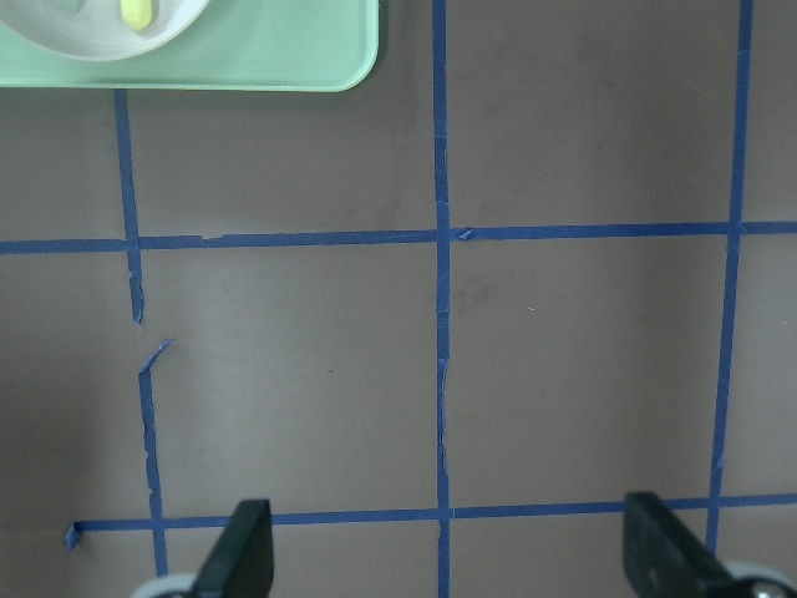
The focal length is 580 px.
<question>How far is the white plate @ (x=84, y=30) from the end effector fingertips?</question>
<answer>0.442m</answer>
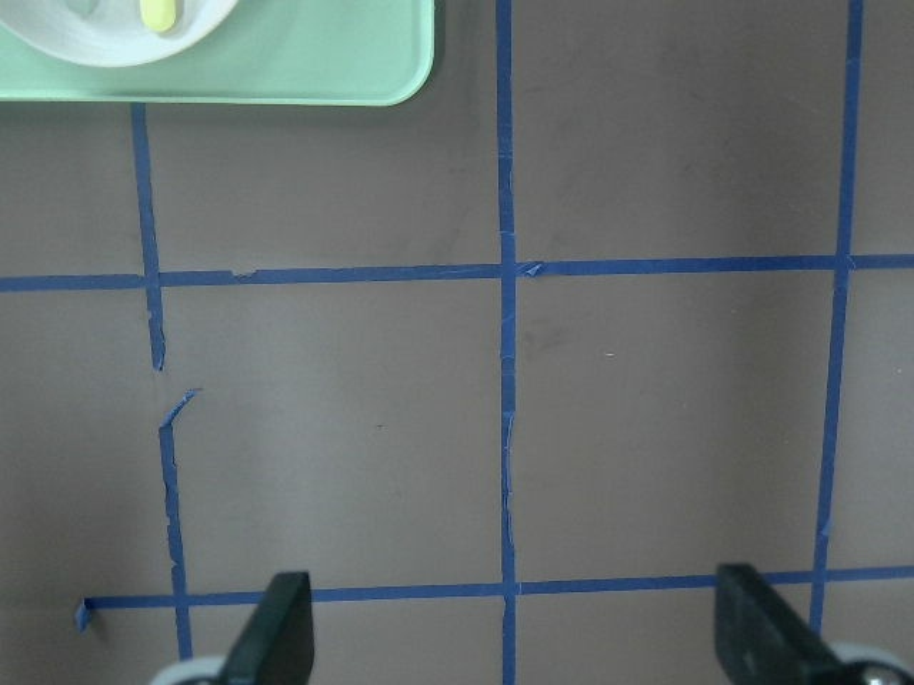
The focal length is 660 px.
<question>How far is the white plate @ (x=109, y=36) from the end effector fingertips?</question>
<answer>0.437m</answer>
